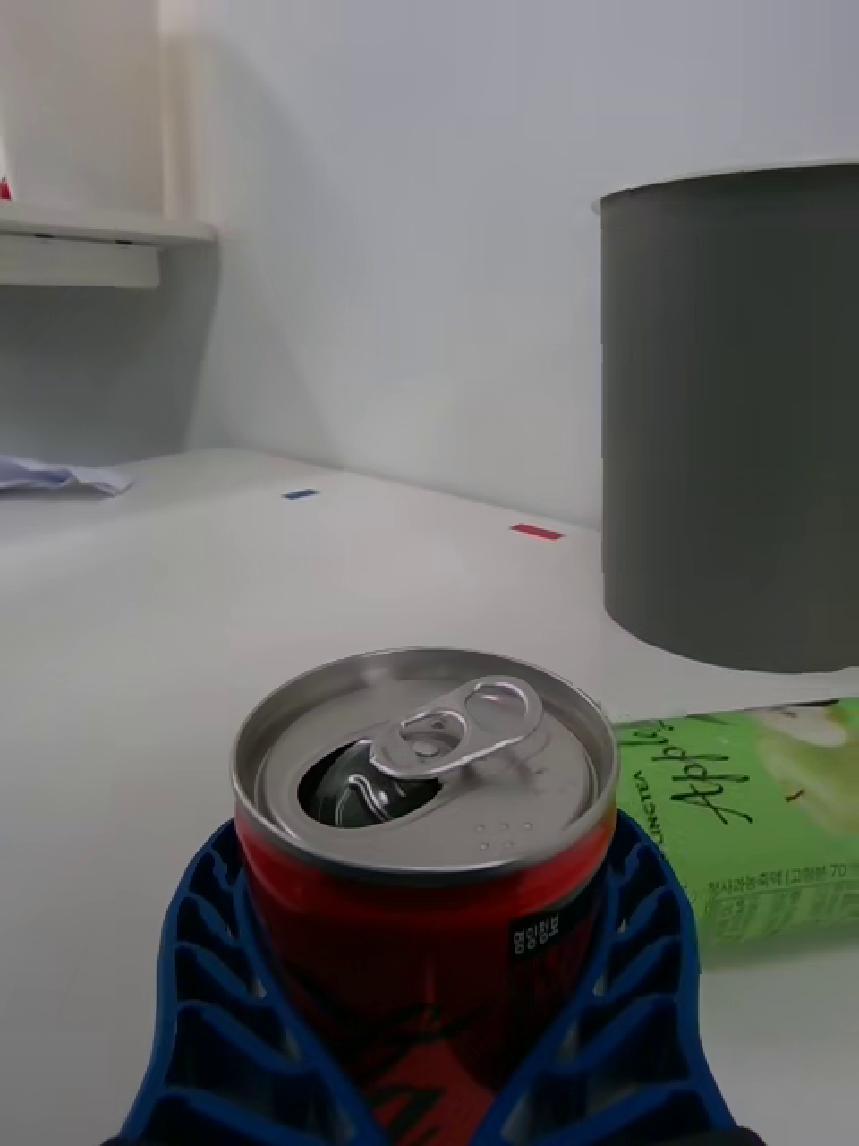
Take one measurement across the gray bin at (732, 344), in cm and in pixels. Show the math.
Real span ~ 22.8 cm
Edge pixels: (730, 176), (730, 665)
Span in the image = 665 - 176 = 489 px
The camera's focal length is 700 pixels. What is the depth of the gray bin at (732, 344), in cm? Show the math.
Depth = focal length * real span / span in the image = 700 * 22.8 / 489 = 32.6 cm
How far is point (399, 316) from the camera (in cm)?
68.3
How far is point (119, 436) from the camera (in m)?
1.102
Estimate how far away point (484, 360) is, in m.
0.632
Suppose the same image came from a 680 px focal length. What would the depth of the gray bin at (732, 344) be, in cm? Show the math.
Depth = focal length * real span / span in the image = 680 * 22.8 / 489 = 31.7 cm
